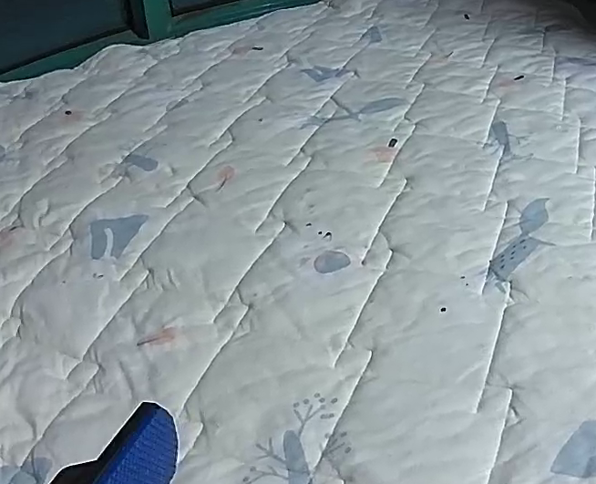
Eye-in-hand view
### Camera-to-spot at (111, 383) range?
around 0.296 m

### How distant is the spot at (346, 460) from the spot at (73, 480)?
around 0.186 m

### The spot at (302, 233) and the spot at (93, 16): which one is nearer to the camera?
the spot at (302, 233)

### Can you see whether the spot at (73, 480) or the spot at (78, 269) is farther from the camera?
the spot at (78, 269)

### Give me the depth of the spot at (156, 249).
around 0.374 m

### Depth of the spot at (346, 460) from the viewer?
around 0.250 m

